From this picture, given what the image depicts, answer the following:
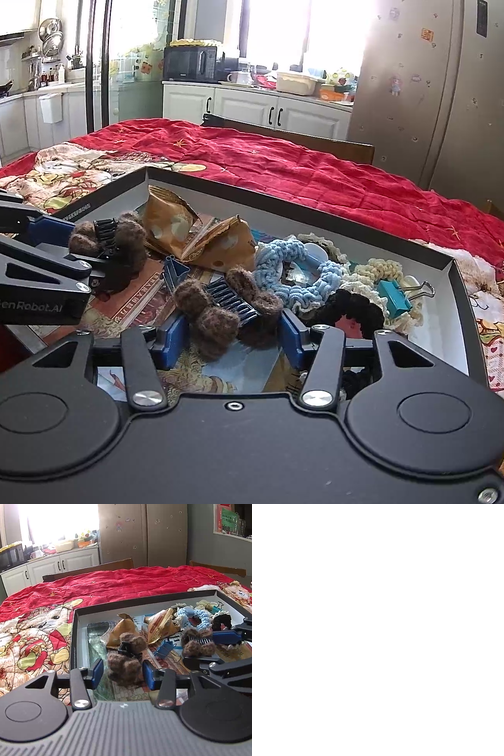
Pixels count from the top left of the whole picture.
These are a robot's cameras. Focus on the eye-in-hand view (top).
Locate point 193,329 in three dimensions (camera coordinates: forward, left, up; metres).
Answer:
(0.128, 0.027, -0.036)

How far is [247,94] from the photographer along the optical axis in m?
1.62

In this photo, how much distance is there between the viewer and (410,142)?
1.08 m

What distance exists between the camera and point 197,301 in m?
0.13

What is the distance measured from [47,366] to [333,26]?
227.3 centimetres

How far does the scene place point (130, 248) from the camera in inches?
7.08

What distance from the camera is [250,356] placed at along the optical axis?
15.8 cm

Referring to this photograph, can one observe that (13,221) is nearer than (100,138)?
Yes

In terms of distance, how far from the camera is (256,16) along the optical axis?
168.5 cm

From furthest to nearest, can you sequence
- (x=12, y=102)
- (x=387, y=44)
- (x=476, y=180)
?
(x=12, y=102), (x=476, y=180), (x=387, y=44)

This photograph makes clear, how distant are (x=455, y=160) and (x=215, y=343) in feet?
4.48

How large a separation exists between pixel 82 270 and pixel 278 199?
0.581 feet

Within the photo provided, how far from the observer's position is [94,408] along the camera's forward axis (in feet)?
0.15

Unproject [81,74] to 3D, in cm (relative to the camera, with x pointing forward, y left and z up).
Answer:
(240.9, 191.8, 203.5)

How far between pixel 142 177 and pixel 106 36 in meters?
1.73

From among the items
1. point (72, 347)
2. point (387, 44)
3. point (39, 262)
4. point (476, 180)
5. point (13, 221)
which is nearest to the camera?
point (72, 347)

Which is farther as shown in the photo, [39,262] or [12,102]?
[12,102]

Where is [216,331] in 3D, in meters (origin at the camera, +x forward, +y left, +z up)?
(0.121, 0.015, -0.034)

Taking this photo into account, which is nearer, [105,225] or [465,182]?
[105,225]

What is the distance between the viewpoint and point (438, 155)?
1.04 meters

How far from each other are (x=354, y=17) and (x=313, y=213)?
2082 millimetres

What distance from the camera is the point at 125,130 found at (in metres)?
0.53

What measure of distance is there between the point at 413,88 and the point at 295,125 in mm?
791
